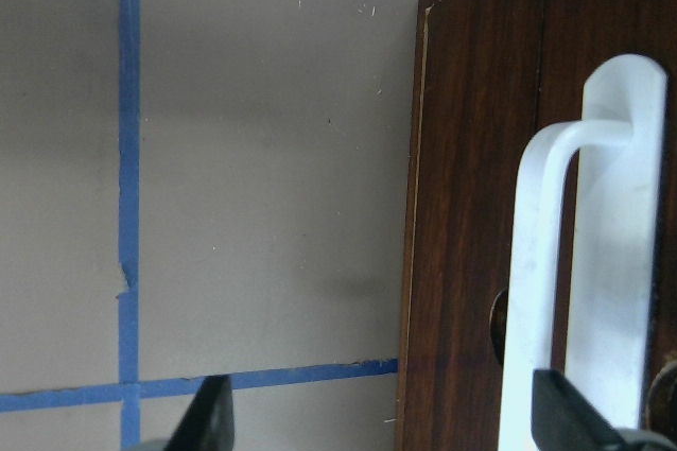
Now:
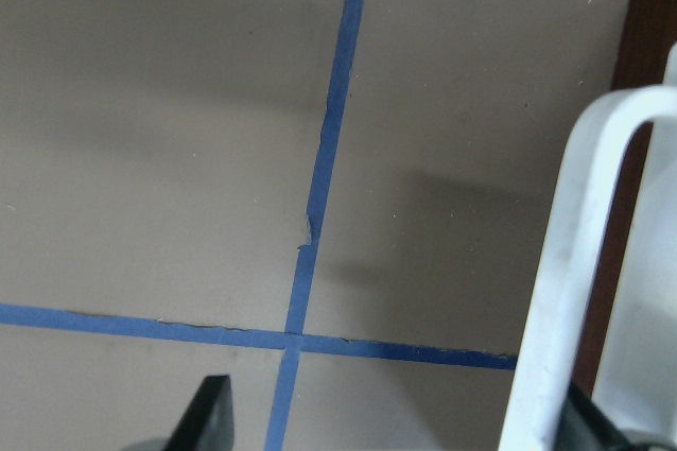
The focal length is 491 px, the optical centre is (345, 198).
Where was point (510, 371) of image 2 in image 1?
[367, 378]
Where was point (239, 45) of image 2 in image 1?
[13, 107]
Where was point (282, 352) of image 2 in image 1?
[120, 403]
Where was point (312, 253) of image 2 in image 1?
[133, 299]
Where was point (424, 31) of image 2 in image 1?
[209, 66]
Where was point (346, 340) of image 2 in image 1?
[187, 379]
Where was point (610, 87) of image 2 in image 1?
[412, 92]
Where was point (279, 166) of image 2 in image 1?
[80, 219]
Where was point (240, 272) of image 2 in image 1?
[58, 331]
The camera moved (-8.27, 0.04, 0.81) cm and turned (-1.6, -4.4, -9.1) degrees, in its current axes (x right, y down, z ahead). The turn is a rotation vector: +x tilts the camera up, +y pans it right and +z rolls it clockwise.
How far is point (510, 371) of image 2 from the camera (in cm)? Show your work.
Match in image 1: (367, 378)
Lens distortion: small
Corrected for the turn = (367, 378) rotated by (1.6, 4.4, 9.1) degrees = (377, 368)
Parallax in x = 377 - 510 = -133 px
Pixels from centre = 377 - 345 = 32 px
Depth = (focal length * move right - pixels from centre * move ahead) / parallax = (491 * (-8.27) - 32 * 0.81) / (-133) = (-4060.57 - 25.92) / (-133) = -4086.49 / (-133) = 30.7 cm
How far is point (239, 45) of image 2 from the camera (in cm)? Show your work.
Match in image 1: (13, 107)
Lens distortion: small
Corrected for the turn = (13, 107) rotated by (1.6, 4.4, 9.1) degrees = (82, 51)
Parallax in x = 82 - 239 = -157 px
Pixels from centre = 82 - 345 = -263 px
Depth = (focal length * move right - pixels from centre * move ahead) / parallax = (491 * (-8.27) - (-263) * 0.81) / (-157) = (-4060.57 - (-213.03)) / (-157) = -3847.54 / (-157) = 24.5 cm
